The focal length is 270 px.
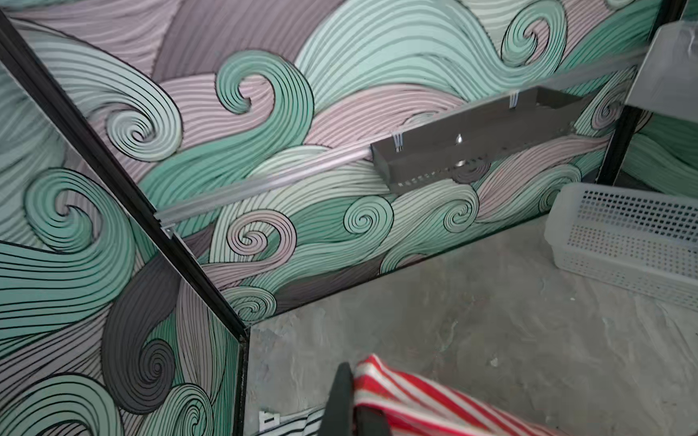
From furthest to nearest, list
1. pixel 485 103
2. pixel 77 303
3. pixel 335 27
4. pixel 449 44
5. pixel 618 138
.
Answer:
pixel 618 138 > pixel 485 103 > pixel 449 44 > pixel 335 27 > pixel 77 303

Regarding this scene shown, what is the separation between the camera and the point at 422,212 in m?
0.770

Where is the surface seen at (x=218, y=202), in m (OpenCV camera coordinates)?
(-0.292, -0.032, 0.605)

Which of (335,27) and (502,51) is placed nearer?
(335,27)

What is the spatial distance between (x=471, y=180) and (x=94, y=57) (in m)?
0.809

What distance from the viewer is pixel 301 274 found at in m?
0.791

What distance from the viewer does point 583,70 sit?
0.638m

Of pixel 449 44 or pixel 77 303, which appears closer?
pixel 77 303

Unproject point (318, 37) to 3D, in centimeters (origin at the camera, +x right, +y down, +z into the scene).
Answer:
(-5.4, -30.2, 47.9)

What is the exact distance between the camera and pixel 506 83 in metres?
0.619

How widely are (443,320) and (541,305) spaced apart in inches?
8.79

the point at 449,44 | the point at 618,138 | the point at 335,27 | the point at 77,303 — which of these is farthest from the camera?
the point at 618,138

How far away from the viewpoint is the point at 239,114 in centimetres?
52.3

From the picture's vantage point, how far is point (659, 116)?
72.4 centimetres

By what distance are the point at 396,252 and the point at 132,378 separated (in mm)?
648

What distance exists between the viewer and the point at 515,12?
535 mm

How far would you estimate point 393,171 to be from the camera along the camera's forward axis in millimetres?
545

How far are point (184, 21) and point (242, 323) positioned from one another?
2.404 feet

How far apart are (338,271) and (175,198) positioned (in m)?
0.458

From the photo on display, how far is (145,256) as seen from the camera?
0.544 metres

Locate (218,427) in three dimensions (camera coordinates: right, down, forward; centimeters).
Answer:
(-29.1, 43.7, 60.6)

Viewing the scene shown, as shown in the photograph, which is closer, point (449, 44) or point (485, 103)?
point (449, 44)

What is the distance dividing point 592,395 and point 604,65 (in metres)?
0.690
